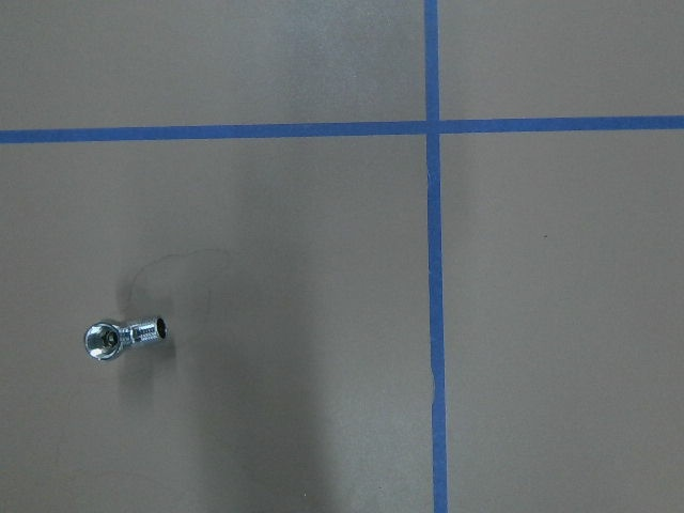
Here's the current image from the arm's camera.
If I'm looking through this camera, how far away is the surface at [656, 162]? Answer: 37.6 centimeters from the camera.
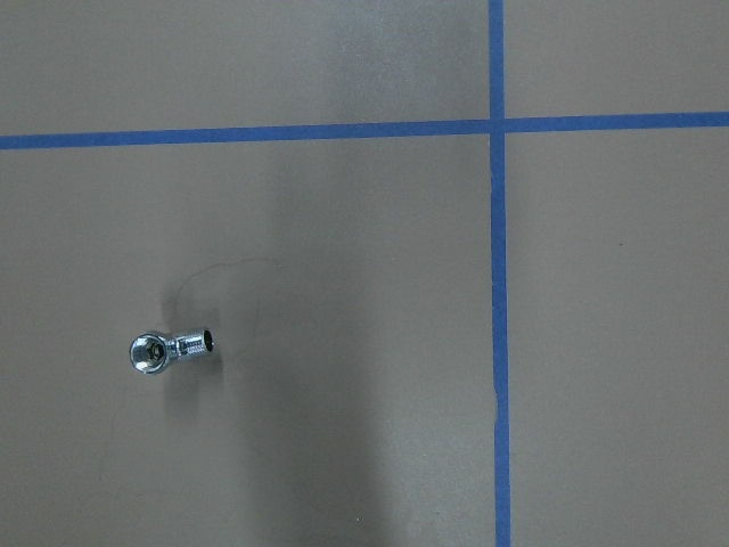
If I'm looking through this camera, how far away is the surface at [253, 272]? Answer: 37.9 centimeters from the camera.
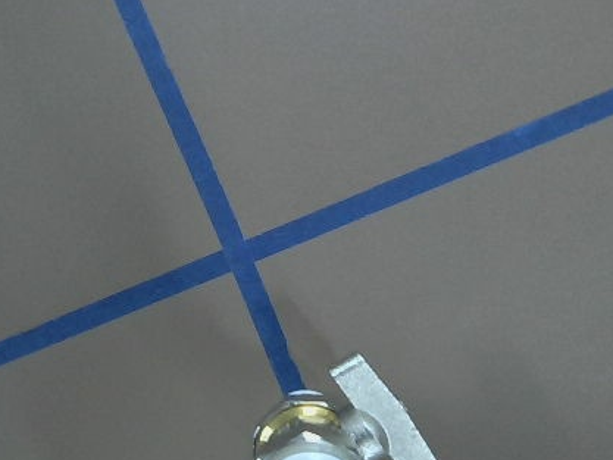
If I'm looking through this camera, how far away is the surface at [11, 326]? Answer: 28.3 centimeters from the camera.
